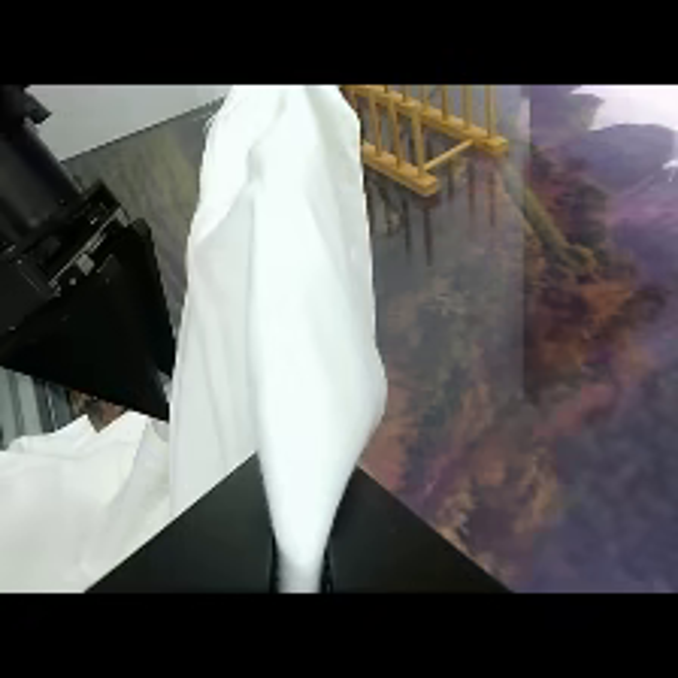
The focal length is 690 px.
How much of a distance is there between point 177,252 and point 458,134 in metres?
0.39

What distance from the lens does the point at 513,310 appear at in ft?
2.07

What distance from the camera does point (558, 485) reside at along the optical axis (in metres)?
0.49

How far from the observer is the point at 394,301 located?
67.6 centimetres

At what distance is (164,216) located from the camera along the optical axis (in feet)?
2.90

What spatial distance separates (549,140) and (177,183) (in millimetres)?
478

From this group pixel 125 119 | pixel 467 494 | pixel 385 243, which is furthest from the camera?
pixel 125 119

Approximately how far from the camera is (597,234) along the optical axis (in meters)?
0.69

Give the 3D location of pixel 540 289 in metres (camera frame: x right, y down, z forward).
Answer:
(0.229, -0.080, 0.645)

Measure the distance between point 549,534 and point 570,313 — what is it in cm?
23.0

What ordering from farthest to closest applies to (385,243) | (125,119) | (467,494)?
(125,119)
(385,243)
(467,494)

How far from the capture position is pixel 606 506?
18.61 inches

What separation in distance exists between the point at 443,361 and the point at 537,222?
0.732ft

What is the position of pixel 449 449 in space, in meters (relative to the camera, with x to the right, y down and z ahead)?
(0.120, 0.057, 0.534)

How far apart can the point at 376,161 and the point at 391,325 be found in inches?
12.22

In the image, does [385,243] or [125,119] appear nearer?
[385,243]

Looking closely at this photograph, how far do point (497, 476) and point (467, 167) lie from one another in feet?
1.49

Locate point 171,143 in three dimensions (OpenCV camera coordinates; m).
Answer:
(-0.184, -0.347, 1.040)

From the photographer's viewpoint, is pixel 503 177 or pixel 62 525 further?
pixel 503 177

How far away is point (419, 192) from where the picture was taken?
810mm

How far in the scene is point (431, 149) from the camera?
0.88m

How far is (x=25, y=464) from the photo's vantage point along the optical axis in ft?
1.95

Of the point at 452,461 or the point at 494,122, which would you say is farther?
the point at 494,122
